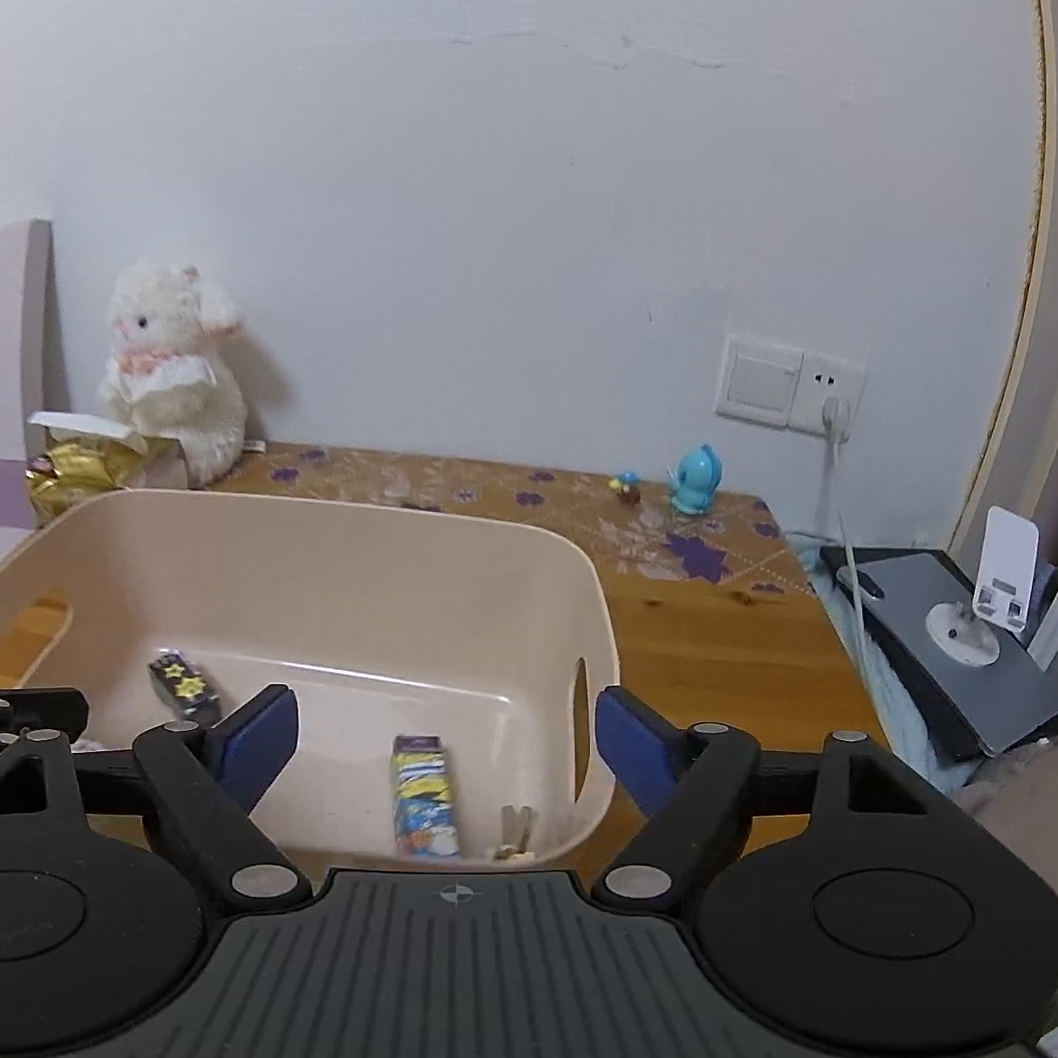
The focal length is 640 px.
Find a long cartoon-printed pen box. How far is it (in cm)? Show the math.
Pixel: (424, 815)
Endpoints: (395, 799), (450, 793)
Span in pixels = √((450 − 395)² + (799 − 793)²) = 55 px
True span ≈ 2.6 cm
Depth = focal length × true span ÷ span in pixels = 640 × 2.6 ÷ 55 = 30.3 cm
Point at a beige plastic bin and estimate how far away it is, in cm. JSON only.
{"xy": [452, 627], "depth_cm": 36.1}
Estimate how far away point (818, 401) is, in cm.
59.7
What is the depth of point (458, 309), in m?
0.606
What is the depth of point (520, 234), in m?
0.559
